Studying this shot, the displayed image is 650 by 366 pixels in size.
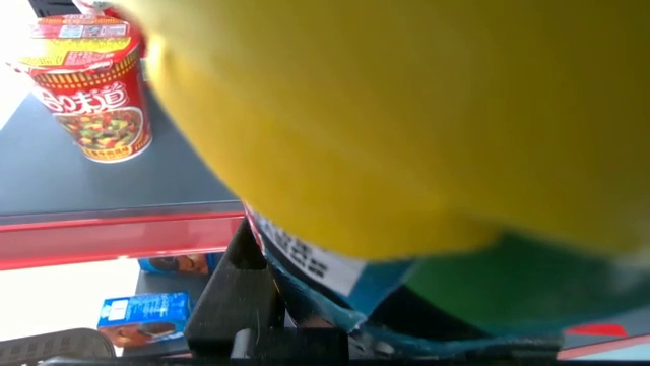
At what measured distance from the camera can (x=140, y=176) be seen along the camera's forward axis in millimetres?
307

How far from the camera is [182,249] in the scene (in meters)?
0.298

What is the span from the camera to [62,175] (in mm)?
297

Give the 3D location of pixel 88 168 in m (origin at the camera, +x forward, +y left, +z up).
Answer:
(0.306, 0.219, 0.018)

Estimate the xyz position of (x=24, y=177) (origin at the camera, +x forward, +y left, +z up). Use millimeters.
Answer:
(291, 265, 9)

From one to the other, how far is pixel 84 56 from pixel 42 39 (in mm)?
44

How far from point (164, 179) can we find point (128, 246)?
6.6cm

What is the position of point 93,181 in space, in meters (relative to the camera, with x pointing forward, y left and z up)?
(0.297, 0.208, 0.006)

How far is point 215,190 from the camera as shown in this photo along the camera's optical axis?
0.305m

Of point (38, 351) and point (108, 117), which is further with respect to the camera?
point (108, 117)

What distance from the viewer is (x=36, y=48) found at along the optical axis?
24.8cm

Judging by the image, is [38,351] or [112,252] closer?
[38,351]

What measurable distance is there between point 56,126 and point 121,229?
0.151 m

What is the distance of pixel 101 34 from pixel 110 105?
0.059 meters

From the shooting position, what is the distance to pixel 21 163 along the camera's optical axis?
0.986 feet

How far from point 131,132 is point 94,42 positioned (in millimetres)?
78

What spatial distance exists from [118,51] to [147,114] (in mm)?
71

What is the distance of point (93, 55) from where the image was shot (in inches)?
9.87

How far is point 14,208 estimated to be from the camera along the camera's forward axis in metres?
0.270

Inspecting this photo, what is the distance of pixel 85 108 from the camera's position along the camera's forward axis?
10.38 inches
